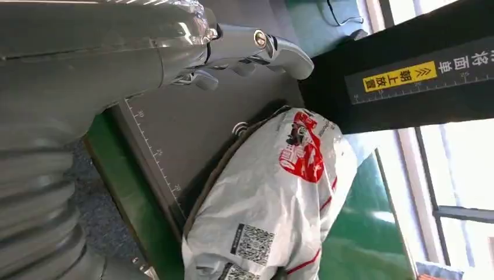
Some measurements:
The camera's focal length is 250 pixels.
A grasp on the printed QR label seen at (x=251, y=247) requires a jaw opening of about 4 centimetres.
